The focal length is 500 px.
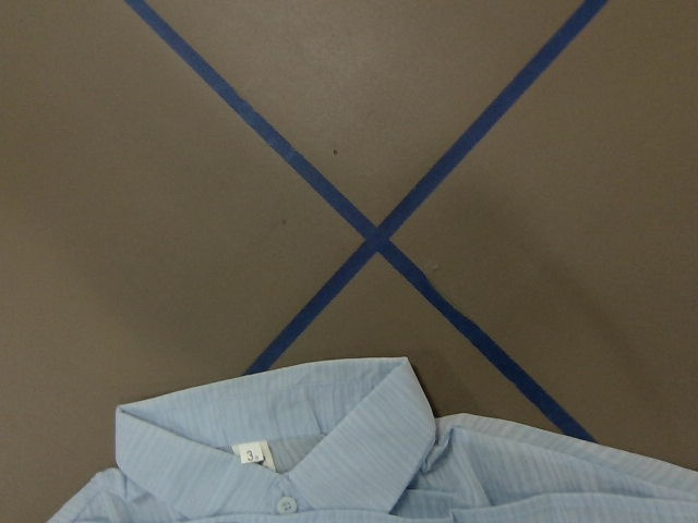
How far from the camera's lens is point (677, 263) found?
0.871ft

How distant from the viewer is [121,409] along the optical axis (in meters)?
0.34

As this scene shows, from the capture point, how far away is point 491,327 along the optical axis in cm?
28.8

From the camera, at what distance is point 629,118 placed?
27.4 cm

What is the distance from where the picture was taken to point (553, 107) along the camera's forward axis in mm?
284

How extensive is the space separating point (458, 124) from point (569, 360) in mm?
148

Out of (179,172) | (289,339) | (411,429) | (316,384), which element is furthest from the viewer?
(179,172)

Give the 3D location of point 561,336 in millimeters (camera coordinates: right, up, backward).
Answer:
(116, -42, -279)

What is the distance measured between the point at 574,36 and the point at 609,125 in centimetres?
5.5

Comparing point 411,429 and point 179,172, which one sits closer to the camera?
point 411,429

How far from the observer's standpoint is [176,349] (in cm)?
33.6

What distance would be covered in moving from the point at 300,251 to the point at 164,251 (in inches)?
3.85

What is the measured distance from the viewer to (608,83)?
0.28 metres

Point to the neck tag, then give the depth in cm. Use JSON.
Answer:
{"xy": [252, 453], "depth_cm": 29.5}

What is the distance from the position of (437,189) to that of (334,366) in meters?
0.12

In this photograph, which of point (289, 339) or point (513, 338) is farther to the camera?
point (289, 339)

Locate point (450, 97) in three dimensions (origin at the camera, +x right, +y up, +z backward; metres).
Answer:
(0.060, 0.096, -0.299)

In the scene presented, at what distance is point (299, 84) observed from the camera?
1.063ft
